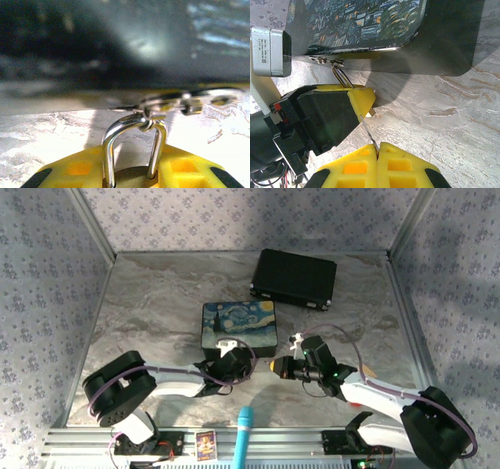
Work out how far pixel <109, 150> is from the camera's viewpoint. Use inches. 2.6 inches
What depth does the camera see pixel <53, 116> at? Use inches. 3.5 inches
What's nearer the camera in this picture, pixel <58, 163> or pixel <227, 109>? Pixel <58, 163>
What's the depth of pixel <108, 170> in this frame? Use inches. 2.7 inches
Estimate how far from the lens pixel <184, 168> is. Use inches. 2.8 inches
At what distance from the camera does pixel <130, 146> appear? Use inches. 4.2 inches
Pixel <108, 170> to pixel <109, 150>, how far? Use inches. 0.4 inches
